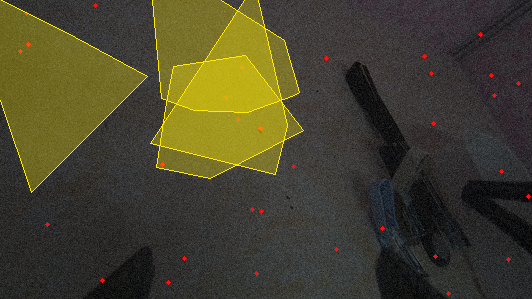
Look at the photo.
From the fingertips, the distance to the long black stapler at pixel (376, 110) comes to 32.5 centimeters.
